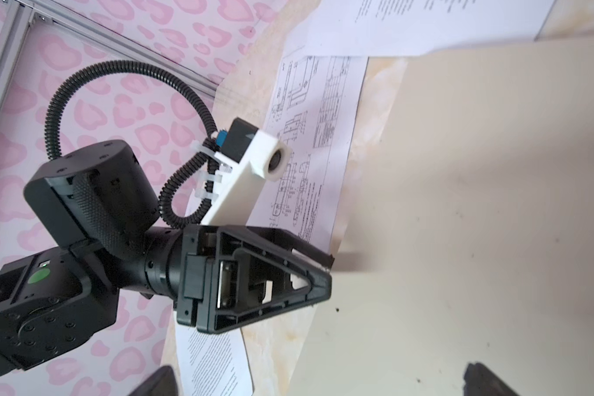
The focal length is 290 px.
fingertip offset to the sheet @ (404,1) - 80 mm to the right; 128 mm up; 249 mm forward
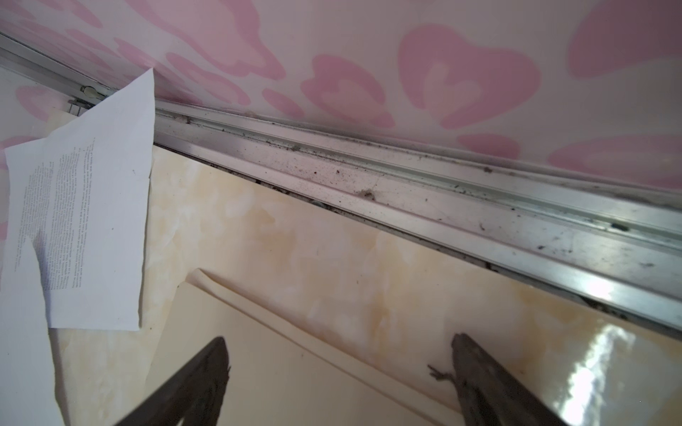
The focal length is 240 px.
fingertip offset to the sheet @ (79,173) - 270 mm to the left; 11 mm up; 183 mm forward
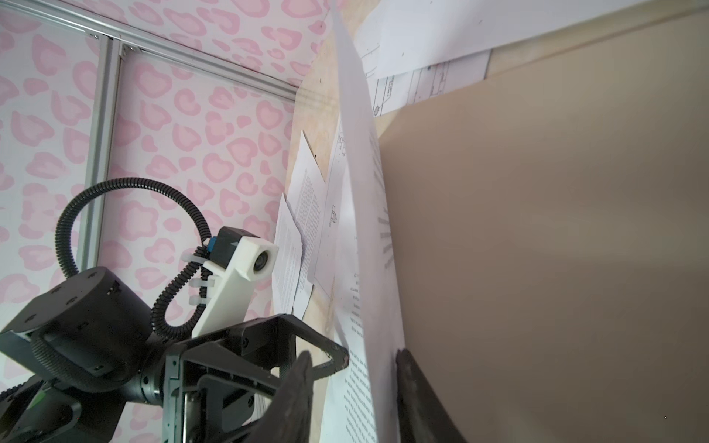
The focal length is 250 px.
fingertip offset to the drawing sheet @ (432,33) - 56 mm to the right; 119 mm up; 138 mm forward
